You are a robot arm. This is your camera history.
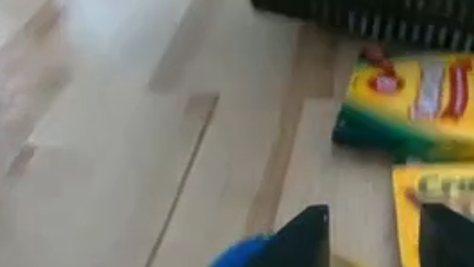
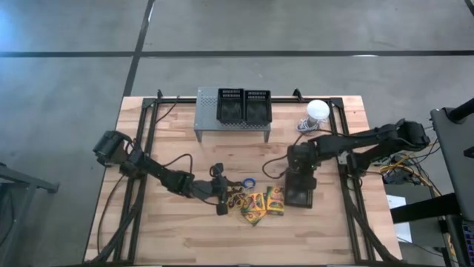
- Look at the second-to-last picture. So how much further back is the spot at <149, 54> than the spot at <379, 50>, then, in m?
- 0.046 meters
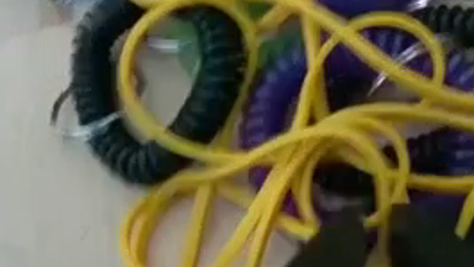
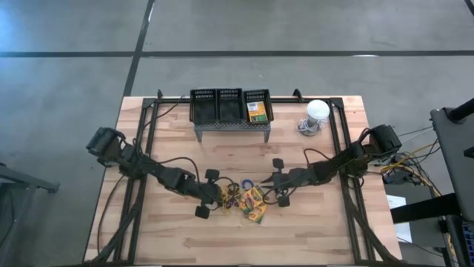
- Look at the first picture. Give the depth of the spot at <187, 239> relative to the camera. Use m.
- 0.238 meters
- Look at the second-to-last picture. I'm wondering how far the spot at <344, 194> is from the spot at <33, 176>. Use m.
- 0.081 meters
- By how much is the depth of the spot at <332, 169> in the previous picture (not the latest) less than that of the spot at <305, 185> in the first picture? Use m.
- 0.128 meters
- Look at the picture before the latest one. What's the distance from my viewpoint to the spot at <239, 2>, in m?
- 0.126 meters
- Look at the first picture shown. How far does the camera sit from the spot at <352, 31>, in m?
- 0.318 meters
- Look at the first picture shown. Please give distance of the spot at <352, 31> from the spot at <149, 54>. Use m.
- 0.116 meters
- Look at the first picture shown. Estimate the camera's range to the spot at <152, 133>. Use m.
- 0.288 meters
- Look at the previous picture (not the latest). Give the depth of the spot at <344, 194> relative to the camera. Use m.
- 0.118 meters
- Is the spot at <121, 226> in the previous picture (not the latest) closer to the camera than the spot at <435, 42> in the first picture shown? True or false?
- True
